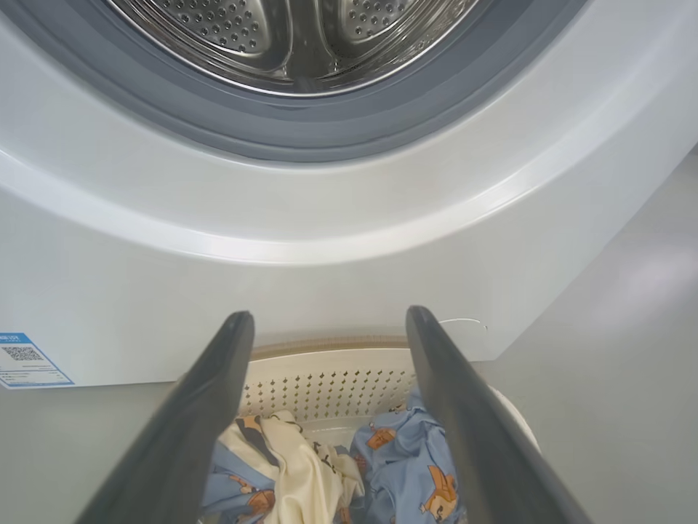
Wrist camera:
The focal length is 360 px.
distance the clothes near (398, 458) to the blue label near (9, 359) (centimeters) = 37.8
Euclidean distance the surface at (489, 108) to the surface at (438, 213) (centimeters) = 8.1
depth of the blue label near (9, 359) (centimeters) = 31.7
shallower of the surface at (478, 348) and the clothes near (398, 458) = clothes near (398, 458)
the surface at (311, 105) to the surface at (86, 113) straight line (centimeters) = 13.0
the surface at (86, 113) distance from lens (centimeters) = 19.8
